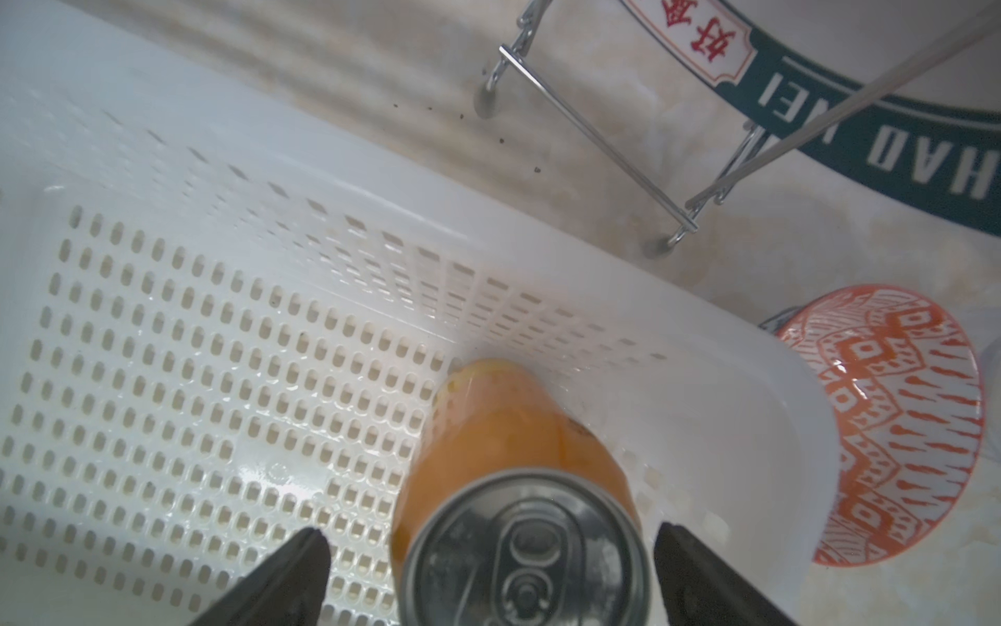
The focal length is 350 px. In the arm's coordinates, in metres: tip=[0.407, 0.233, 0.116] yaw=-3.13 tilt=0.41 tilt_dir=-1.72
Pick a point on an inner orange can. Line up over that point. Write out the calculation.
Inner orange can: pixel (514, 434)
Going straight down, the gripper lands at: (496, 529)
Offset right in the image ≈ 0.004 m
Offset up in the image ≈ 0.025 m
Image right, in the arm's axes = (cos(yaw), sin(yaw)) = (cos(-3.13), sin(-3.13)) = (-1.000, -0.012)
Image up, in the arm's axes = (-sin(yaw), cos(yaw)) = (0.012, -1.000)
Move = offset right * image right + offset up * image up = 0.004 * (-1.000, -0.012) + 0.025 * (0.012, -1.000) = (-0.004, -0.025) m
New position = tip + move = (0.407, 0.233) + (-0.004, -0.025) = (0.403, 0.208) m
Distance to move = sqrt((-0.004)^2 + (-0.025)^2) = 0.025 m
Lined up before the move (within 0.02 m)? 0.025 >= 0.02, so no
